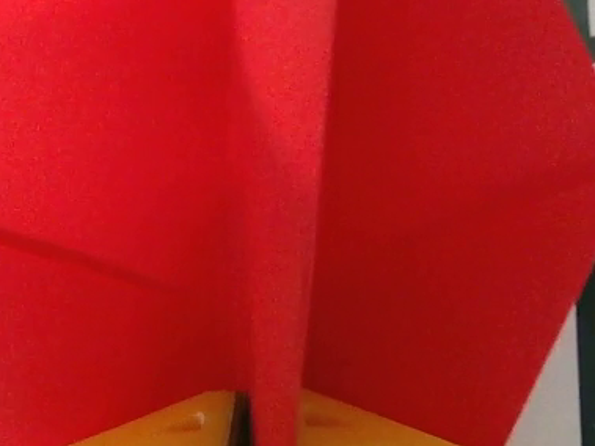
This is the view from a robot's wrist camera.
3D distance between pixel x=30, y=181 and pixel x=558, y=195:
8 centimeters
depth reading for the paper plane located at x=430, y=124:
9 centimeters
pixel x=54, y=363 to the paper plane located at x=430, y=124 straight line:
7 centimeters
pixel x=46, y=55 depth:
9 centimeters
pixel x=558, y=195 observed depth:
10 centimeters
pixel x=206, y=385 distance from lens:
10 centimeters
